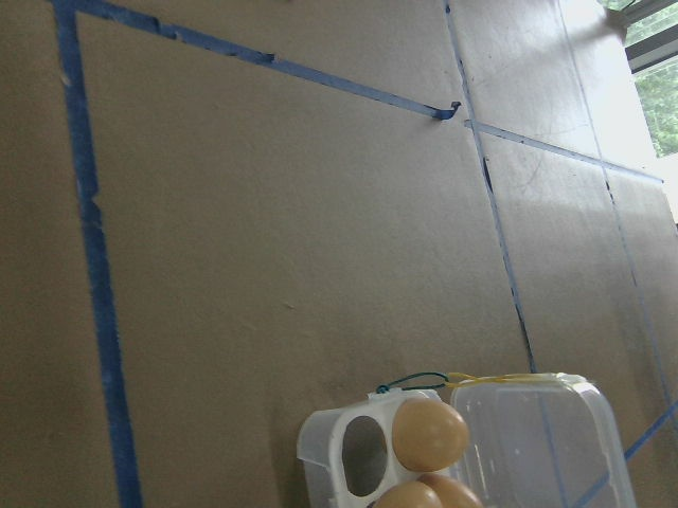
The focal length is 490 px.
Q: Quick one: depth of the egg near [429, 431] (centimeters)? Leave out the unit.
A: 28.6
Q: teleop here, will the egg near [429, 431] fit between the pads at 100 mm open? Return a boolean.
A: True
